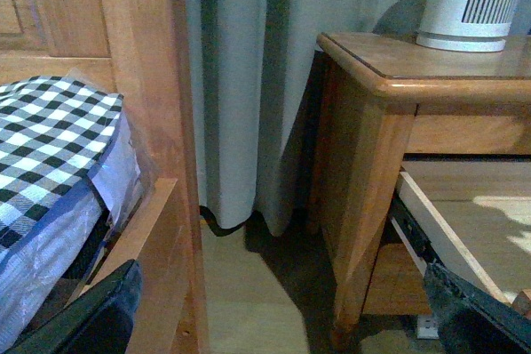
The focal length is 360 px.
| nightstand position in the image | [383, 116] |
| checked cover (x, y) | [27, 150] |
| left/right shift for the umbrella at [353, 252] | Not in this picture |
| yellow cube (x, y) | Not in this picture |
